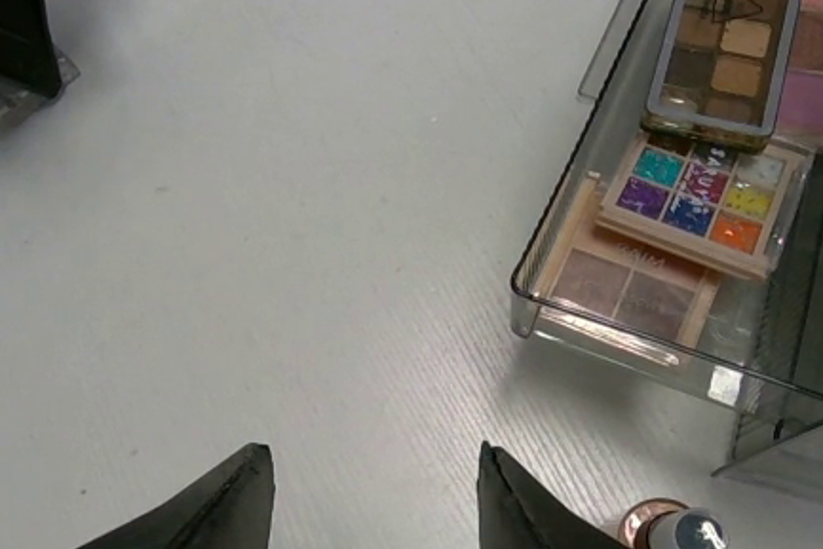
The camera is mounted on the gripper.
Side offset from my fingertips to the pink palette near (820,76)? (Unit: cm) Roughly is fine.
The off-center distance of the pink palette near (820,76) from the gripper centerline is 19 cm to the right.

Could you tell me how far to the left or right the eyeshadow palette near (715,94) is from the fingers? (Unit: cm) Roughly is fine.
Lining my fingers up with the eyeshadow palette near (715,94) takes a sideways move of 14 cm to the right.

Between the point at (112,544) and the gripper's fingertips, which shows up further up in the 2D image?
The gripper's fingertips are further up in the 2D image.

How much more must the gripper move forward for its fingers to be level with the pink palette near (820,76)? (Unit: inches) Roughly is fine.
Looking down the gripper's axis, the fingertips are behind the pink palette near (820,76) by 9 in.

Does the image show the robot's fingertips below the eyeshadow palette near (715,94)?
Yes.

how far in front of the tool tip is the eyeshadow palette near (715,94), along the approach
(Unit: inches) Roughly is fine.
In the pointing direction, the distance still to close between the jaws and the eyeshadow palette near (715,94) is 8 in.

